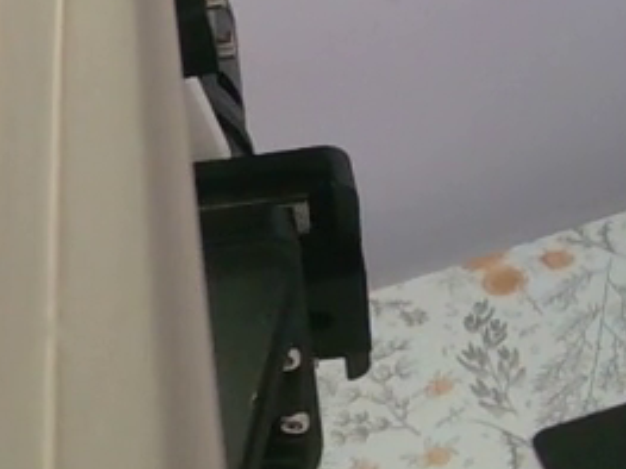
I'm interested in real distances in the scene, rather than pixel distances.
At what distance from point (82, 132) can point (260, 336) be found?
0.097 metres

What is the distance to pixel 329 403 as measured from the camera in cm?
71.8

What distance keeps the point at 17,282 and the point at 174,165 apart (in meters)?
0.021

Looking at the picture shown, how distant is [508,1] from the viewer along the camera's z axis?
754mm

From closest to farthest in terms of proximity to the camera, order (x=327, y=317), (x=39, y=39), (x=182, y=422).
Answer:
(x=182, y=422) < (x=39, y=39) < (x=327, y=317)

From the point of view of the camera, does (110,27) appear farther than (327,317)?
No

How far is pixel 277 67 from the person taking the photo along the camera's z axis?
75.5 centimetres

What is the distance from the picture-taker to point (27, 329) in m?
0.081

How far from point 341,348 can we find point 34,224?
0.165m

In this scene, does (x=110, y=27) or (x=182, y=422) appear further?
(x=110, y=27)

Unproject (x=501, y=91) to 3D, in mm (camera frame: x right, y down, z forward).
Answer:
(131, -105, 790)

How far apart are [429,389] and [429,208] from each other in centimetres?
18.2

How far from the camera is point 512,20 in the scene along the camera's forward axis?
2.500 ft

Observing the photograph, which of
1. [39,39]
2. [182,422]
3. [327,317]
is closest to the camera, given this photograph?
[182,422]

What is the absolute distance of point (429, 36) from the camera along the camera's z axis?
760 mm

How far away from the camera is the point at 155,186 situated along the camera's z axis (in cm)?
9.4

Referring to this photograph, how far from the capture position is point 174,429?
3.08 inches

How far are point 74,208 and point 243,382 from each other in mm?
98

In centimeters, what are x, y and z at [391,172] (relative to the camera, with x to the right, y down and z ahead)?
(5.6, -4.8, 81.6)

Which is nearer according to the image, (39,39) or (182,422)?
(182,422)

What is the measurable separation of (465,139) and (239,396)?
0.646m

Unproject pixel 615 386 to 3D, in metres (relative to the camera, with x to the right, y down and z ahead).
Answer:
(0.172, 0.089, 0.663)

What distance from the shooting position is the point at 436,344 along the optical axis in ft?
2.408
